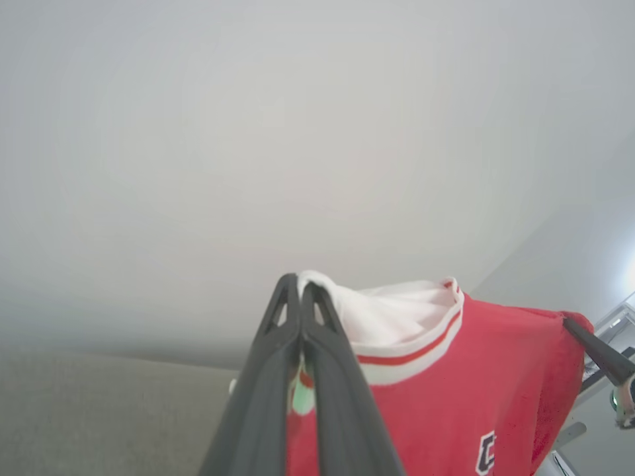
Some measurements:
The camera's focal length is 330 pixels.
Operator: Ranking point (90, 419) and the plain pale wall at (213, 131) by distance from the camera, which comes out farther?
Robot: plain pale wall at (213, 131)
Operator: How far off is point (177, 120) from whoever took this picture (centimeters)?
Robot: 30.6
Operator: Which is closer to the camera if you compare point (110, 233) and point (65, 416)?
Robot: point (65, 416)
Operator: How far does the camera sit from point (399, 189) (centimeters)?
Robot: 43.4
Operator: Compute the depth of point (253, 239) in camera coordinates. (in centimeters)
Robot: 41.5
Operator: what is distance between point (399, 189) and the plain pale wall at (213, 131)
(in centimeters)
Robot: 24.7
Operator: What's the depth of point (218, 245) in this frame (centimeters)?
Robot: 40.4
Operator: Point (90, 419) and point (65, 416): distance (centimeters)?
Robot: 1.8
